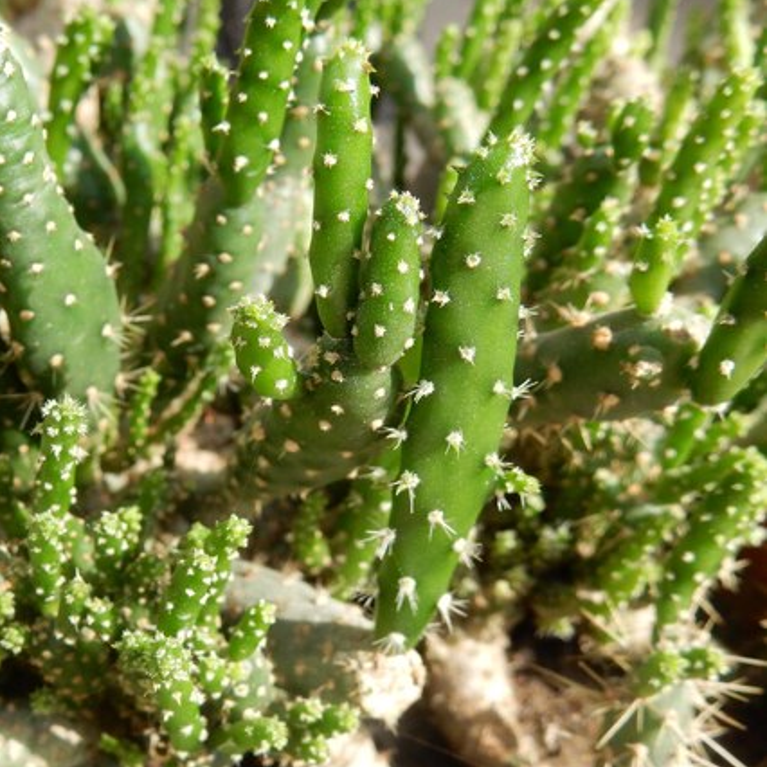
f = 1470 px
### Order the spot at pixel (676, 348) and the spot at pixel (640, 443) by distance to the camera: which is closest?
The spot at pixel (676, 348).

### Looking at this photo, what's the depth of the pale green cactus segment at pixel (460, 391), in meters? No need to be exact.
About 0.24 m.

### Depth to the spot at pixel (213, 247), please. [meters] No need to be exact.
About 0.29 m.

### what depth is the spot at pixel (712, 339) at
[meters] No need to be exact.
About 0.25 m.

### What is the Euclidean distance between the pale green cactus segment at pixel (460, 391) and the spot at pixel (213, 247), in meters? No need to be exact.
About 0.07 m.

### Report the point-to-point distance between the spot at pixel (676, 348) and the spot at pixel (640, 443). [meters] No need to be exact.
About 0.06 m.

